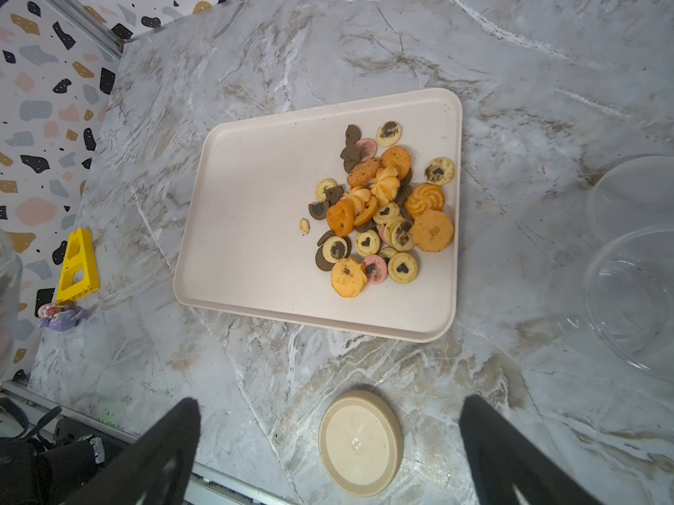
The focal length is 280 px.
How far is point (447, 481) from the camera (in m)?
0.254
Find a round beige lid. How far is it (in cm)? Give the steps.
Pixel: (361, 432)
Edges: (319, 443), (402, 443)
Size in pixels = 402 - 319 = 83 px
Physical size ≈ 8.2 cm
Depth = focal length × physical size / size in pixels = 280 × 8.2 / 83 = 27.7 cm
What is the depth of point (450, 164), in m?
0.307
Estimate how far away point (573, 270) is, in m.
0.253
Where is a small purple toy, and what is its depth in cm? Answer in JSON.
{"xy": [57, 318], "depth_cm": 47.8}
